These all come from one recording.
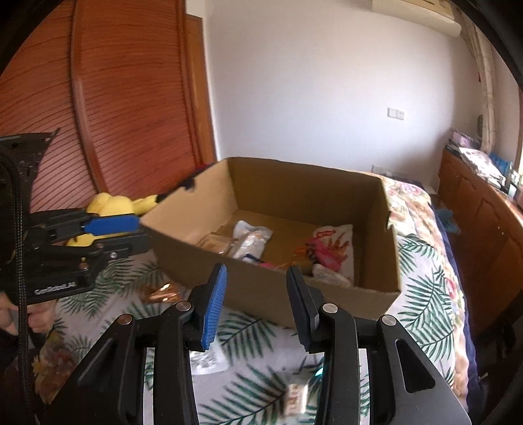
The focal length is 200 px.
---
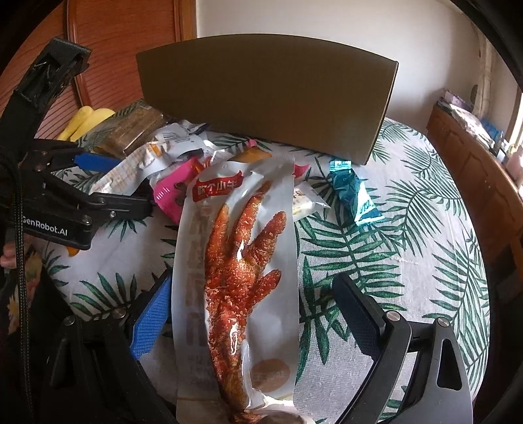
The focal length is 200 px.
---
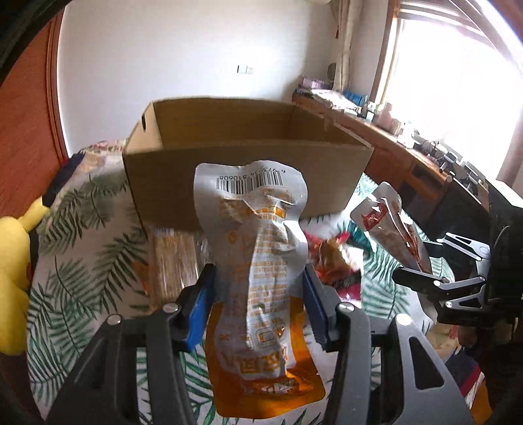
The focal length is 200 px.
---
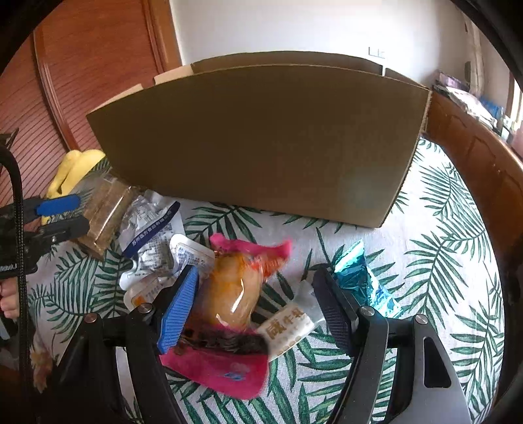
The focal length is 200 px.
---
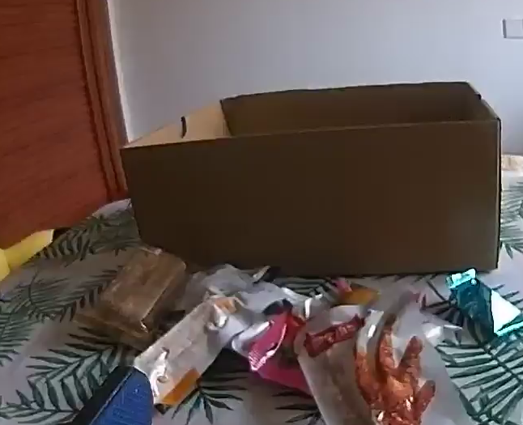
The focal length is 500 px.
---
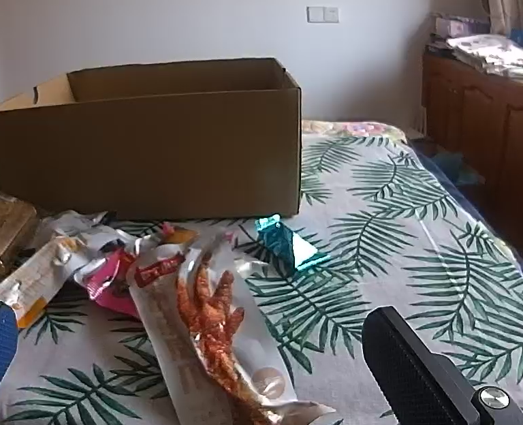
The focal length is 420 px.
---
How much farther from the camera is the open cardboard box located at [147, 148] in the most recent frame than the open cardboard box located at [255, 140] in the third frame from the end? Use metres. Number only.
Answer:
0.233
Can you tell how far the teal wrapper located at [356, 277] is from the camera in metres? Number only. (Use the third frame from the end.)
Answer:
0.112
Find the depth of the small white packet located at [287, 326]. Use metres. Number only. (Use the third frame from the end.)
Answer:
0.102
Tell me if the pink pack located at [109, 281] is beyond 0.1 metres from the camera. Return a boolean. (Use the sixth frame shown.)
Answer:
true
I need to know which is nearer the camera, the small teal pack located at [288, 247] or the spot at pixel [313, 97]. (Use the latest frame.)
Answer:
small teal pack located at [288, 247]
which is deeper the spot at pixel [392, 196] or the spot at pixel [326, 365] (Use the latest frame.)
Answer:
spot at pixel [392, 196]
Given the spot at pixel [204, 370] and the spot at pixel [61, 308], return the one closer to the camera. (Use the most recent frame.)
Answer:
spot at pixel [204, 370]
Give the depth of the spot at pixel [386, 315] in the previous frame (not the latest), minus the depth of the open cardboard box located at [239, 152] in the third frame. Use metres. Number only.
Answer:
0.098
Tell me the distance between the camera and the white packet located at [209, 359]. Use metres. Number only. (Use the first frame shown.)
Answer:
0.196
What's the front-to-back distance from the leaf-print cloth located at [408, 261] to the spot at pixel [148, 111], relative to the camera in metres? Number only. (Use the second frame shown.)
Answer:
0.082
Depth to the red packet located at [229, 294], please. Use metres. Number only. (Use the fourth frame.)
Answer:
0.102
